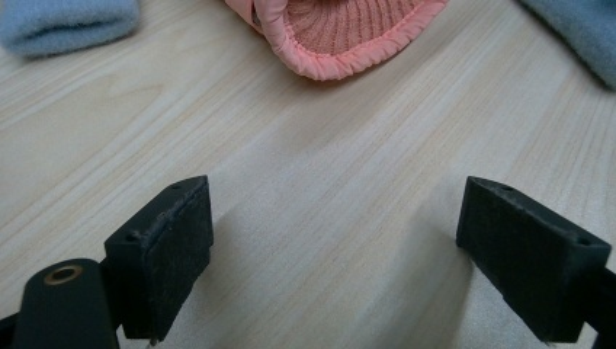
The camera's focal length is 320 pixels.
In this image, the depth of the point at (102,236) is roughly 0.102 meters.
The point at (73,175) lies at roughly 0.112 meters from the camera.
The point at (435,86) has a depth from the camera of 0.133 meters.
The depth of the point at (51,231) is 0.102 meters.
